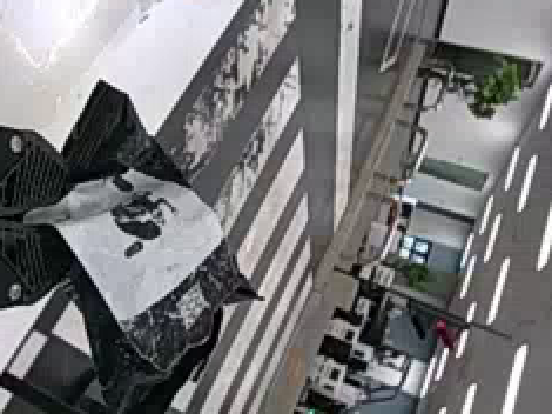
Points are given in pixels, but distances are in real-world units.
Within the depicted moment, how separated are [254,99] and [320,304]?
16.651 feet

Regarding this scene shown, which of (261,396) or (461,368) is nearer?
(261,396)

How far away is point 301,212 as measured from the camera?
493.6 cm

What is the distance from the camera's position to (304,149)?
4.243 m

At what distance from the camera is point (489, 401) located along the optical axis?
724.7cm

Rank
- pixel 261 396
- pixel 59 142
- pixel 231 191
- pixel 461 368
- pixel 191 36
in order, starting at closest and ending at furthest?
pixel 59 142 < pixel 191 36 < pixel 231 191 < pixel 261 396 < pixel 461 368

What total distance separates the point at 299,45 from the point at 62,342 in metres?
2.344

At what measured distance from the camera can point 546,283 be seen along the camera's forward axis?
6.550m

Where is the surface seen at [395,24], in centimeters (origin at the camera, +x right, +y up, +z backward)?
(142.4, 219.3, -627.6)

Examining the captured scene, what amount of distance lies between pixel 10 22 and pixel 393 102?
7.899 meters

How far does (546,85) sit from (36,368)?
10.066 m

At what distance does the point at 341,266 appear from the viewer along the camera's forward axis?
24.582ft

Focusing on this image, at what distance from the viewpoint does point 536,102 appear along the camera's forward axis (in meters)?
9.859

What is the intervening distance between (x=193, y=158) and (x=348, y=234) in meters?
5.117

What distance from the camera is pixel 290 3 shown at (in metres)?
2.987

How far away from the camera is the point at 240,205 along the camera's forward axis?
10.674 ft

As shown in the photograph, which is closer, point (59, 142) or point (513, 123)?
point (59, 142)

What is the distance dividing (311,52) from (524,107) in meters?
7.788

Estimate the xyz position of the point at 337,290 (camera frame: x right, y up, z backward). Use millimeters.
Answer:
(839, -1175, -7246)

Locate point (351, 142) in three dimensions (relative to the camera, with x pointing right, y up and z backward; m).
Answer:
(0.866, 0.759, -6.099)

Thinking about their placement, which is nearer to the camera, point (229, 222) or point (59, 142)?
point (59, 142)

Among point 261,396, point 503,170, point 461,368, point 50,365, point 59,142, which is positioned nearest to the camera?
point 59,142

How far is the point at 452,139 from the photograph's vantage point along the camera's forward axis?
1110.1cm
